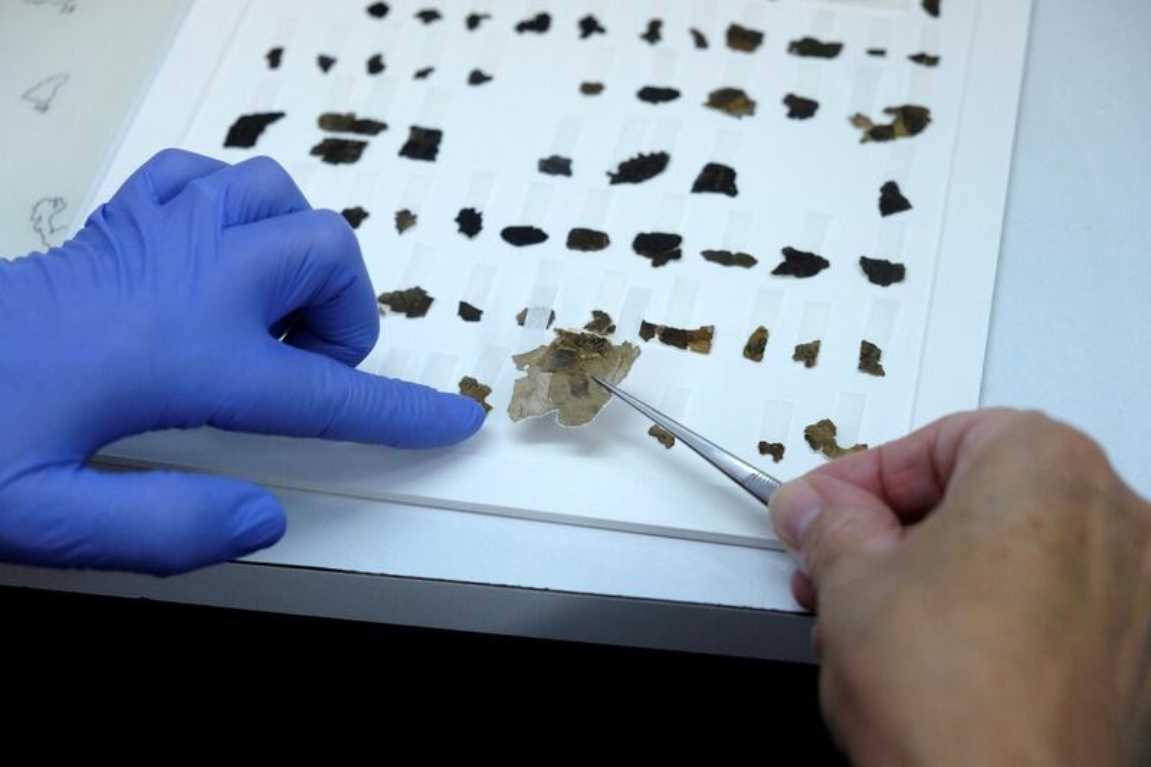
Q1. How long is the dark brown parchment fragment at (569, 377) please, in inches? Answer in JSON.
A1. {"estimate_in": 1.9}

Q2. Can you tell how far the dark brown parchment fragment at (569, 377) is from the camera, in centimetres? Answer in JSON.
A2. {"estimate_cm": 55.7}

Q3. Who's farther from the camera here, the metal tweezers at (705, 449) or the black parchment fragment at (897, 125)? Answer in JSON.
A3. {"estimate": "black parchment fragment"}

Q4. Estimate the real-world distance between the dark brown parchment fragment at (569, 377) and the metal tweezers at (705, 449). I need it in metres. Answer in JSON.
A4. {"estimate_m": 0.057}

